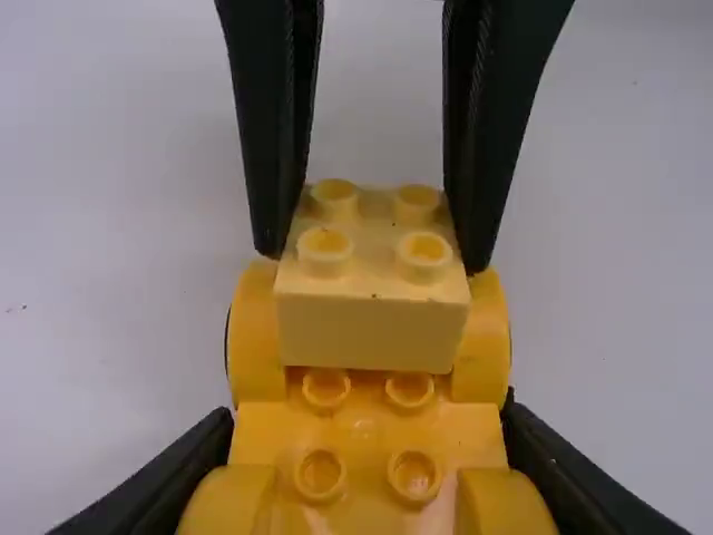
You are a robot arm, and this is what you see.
measured depth of the surface at (662, 178) (cm): 16.9
the surface at (544, 288) observed depth (cm): 13.3
the surface at (594, 247) distance to camera (cm): 14.4
proximity winner the surface at (516, 349) vs the surface at (104, 188): surface at (516, 349)
depth to the surface at (665, 193) (cm): 16.3
the surface at (60, 317) range from camera (cm): 12.1
the surface at (60, 317) → the surface at (662, 178) length (cm): 21.3
point-to-point distance the surface at (516, 349)–the surface at (594, 247) (cm): 5.2
